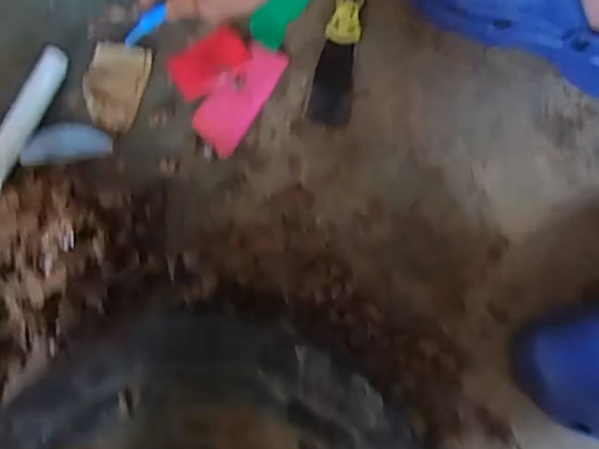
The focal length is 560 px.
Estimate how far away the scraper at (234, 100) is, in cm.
51.6
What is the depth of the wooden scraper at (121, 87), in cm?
51.5
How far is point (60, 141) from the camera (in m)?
0.492
